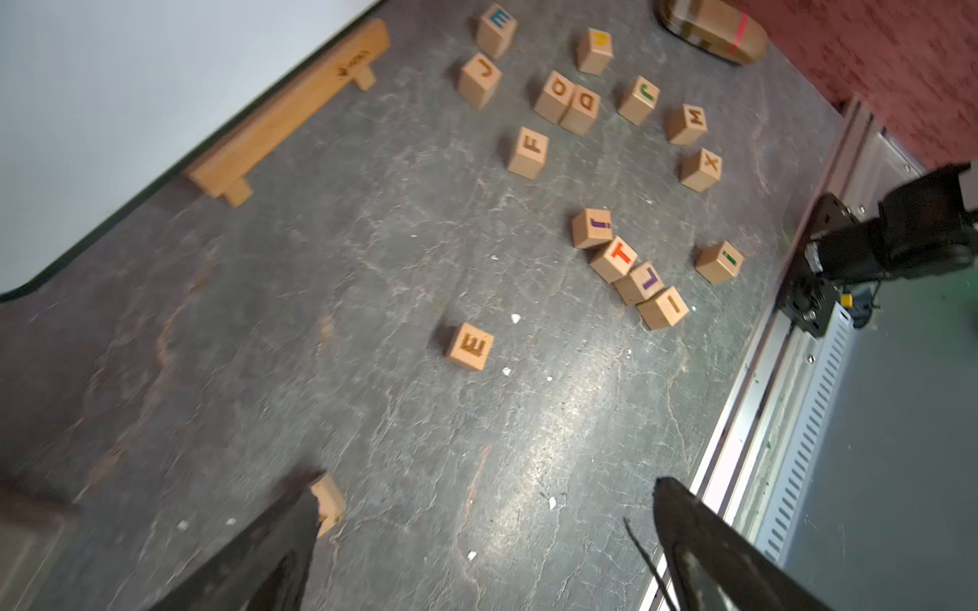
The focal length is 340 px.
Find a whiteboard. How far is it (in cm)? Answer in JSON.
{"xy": [127, 77], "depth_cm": 19.5}
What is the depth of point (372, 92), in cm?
33.8
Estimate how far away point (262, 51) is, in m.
0.24
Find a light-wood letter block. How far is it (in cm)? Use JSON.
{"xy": [470, 349], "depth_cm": 28.5}
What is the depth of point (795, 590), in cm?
5.9
